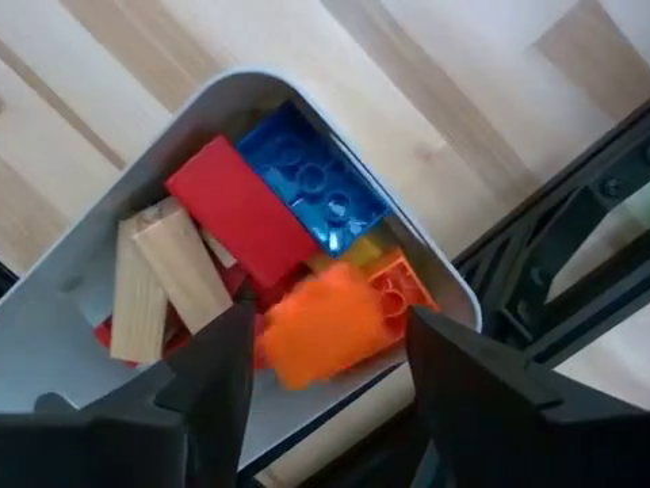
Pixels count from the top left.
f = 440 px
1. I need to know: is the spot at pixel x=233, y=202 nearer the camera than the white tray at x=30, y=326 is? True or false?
True.
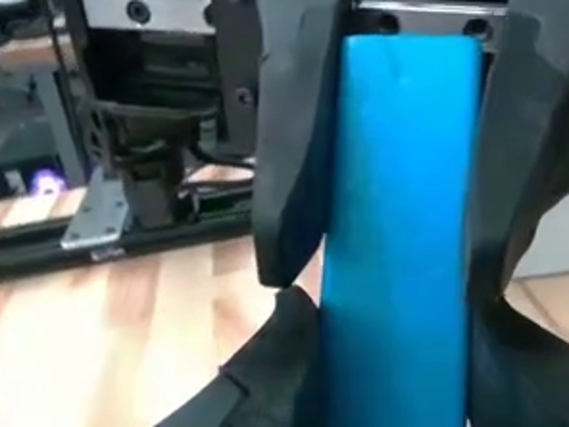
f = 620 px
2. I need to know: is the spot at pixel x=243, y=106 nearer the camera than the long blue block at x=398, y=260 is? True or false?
False.
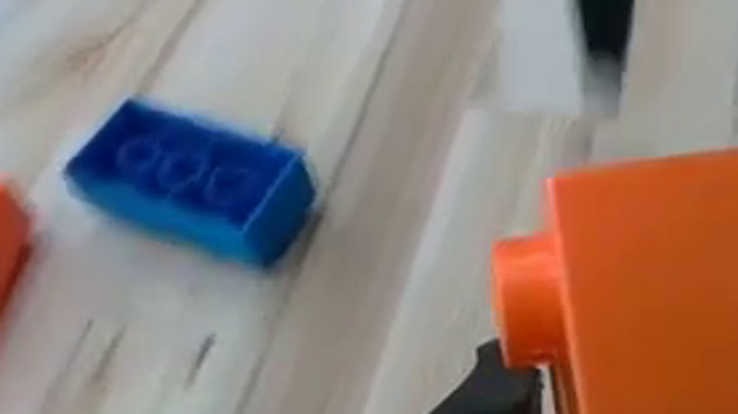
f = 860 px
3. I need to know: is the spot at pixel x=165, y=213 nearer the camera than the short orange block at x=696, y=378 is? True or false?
False.
